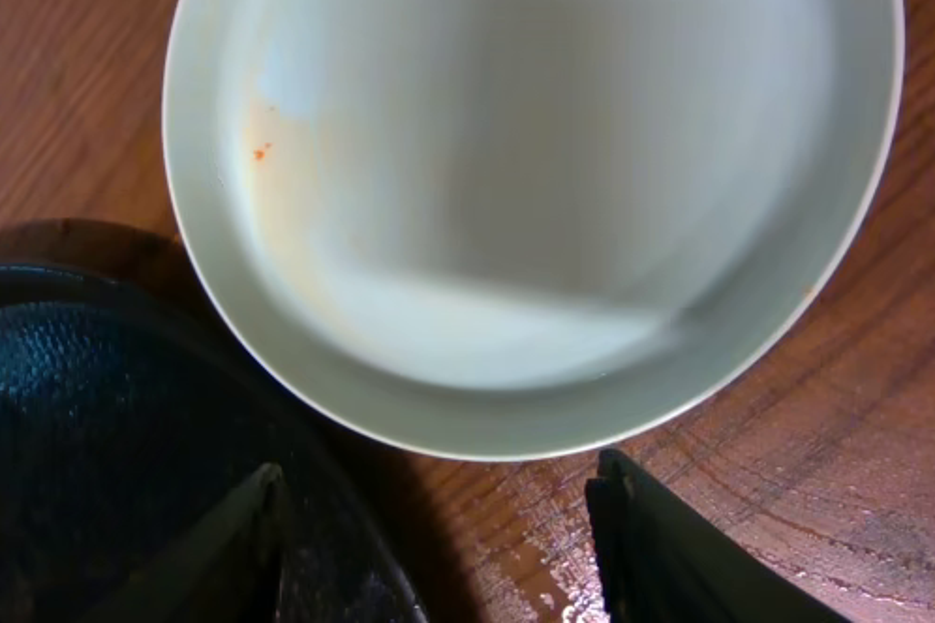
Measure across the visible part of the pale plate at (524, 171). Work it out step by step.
Actual size: about 17.9 cm
Edge pixels: (173, 204), (868, 204)
Size in the image = 868 - 173 = 695 px
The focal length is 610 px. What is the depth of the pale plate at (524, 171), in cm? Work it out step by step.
Depth = focal length * actual size / size in the image = 610 * 17.9 / 695 = 15.7 cm
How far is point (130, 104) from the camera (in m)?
0.227
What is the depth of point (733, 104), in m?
0.154
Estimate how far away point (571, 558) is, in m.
0.174
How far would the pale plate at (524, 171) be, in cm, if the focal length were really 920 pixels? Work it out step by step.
Depth = focal length * actual size / size in the image = 920 * 17.9 / 695 = 23.7 cm
